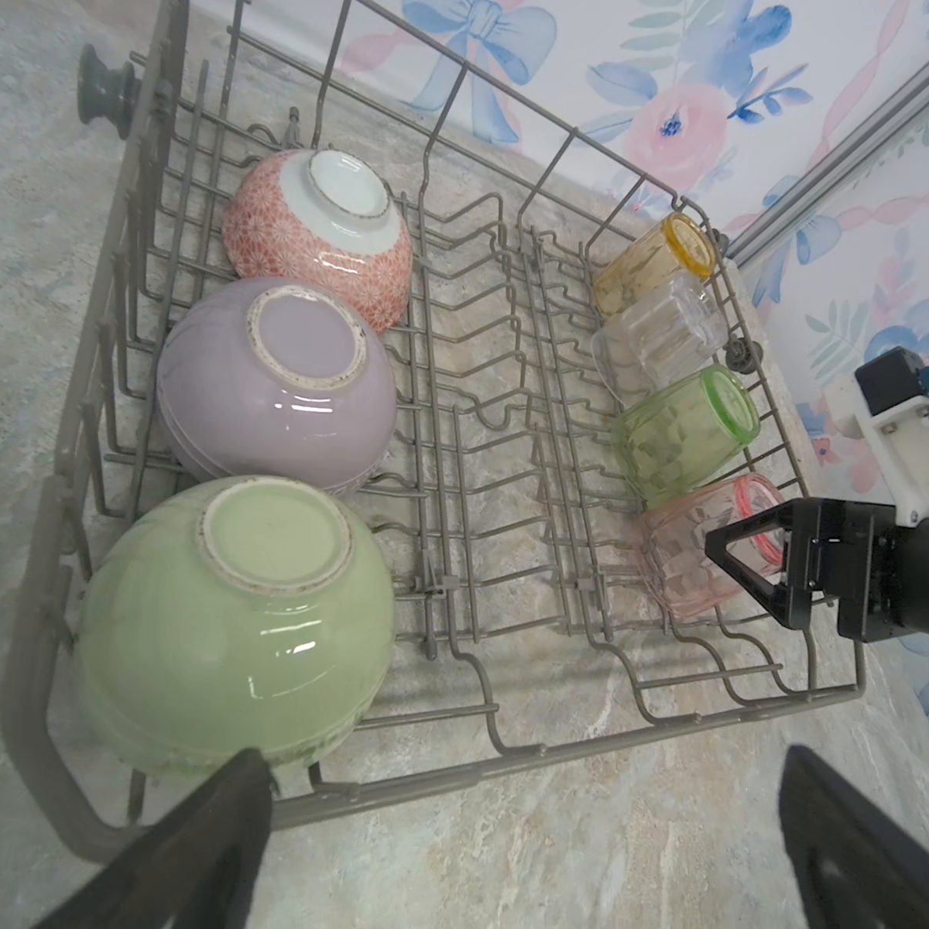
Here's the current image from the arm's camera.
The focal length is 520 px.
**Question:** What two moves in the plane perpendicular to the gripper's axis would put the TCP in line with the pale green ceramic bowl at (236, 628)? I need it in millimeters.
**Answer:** To center the pale green ceramic bowl at (236, 628) on the tool axis, the gripper moves 92 millimeters left and 28 millimeters down.

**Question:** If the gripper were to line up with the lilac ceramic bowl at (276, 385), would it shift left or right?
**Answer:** To center on the lilac ceramic bowl at (276, 385), the arm must translate left.

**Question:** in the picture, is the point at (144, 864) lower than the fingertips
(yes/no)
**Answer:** Yes.

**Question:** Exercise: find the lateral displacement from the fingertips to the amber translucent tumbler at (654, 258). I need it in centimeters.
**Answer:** The TCP must translate sideways to align with the amber translucent tumbler at (654, 258), by 11.8 centimeters right.

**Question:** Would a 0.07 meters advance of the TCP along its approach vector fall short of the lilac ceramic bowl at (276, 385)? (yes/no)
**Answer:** Yes

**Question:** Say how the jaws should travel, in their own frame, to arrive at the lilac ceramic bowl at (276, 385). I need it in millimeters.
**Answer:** The hand-frame displacement from the fingertips to the lilac ceramic bowl at (276, 385) is 102 millimeters left, 21 millimeters up and 153 millimeters forward.

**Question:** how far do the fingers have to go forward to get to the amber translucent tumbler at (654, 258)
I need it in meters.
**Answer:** The gripper's remaining advance to be level with the amber translucent tumbler at (654, 258) is 0.420 meters.

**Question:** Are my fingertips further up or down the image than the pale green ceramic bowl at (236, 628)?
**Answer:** The fingertips are further down in the image.

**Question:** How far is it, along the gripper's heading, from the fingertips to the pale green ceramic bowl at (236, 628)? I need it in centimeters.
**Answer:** Ignoring sideways offset, the pale green ceramic bowl at (236, 628) is ahead of the fingertips along the gripper's axis by 7.0 centimeters.

